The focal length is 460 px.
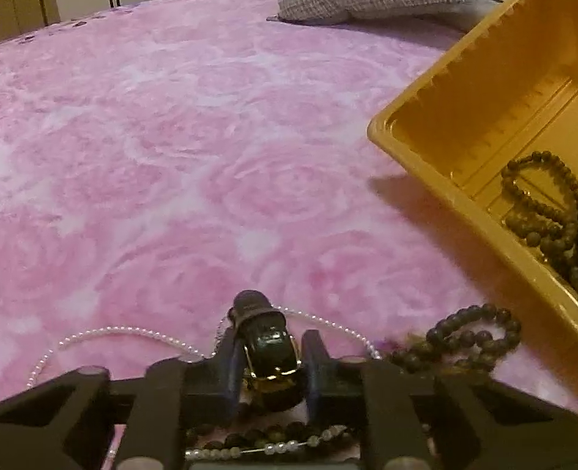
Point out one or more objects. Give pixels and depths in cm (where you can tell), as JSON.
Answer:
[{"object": "white pearl strand", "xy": [114, 330]}, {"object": "bed", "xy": [114, 134], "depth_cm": 42.9}, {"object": "orange plastic tray", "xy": [549, 85], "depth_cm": 30.3}]

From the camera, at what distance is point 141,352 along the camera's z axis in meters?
0.197

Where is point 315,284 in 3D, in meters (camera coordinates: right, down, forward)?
(0.014, 0.025, 0.233)

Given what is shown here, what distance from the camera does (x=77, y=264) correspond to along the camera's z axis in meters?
0.256

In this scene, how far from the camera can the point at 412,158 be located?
10.59 inches

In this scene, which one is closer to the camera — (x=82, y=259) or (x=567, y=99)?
(x=82, y=259)

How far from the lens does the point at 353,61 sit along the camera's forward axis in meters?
0.564

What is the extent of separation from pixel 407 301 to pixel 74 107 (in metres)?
0.476

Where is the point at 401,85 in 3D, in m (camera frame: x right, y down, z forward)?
(0.128, -0.169, 0.488)

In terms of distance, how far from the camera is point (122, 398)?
3.43 inches

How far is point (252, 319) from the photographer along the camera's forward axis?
134 mm

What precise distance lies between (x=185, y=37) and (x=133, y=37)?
12.6cm

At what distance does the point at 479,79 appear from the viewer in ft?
0.998

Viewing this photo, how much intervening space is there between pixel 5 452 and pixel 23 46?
108.6cm

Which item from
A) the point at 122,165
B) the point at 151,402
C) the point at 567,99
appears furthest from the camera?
the point at 122,165

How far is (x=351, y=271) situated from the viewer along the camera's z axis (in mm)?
240

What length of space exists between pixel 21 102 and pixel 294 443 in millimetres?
609

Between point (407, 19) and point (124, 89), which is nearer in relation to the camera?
point (124, 89)
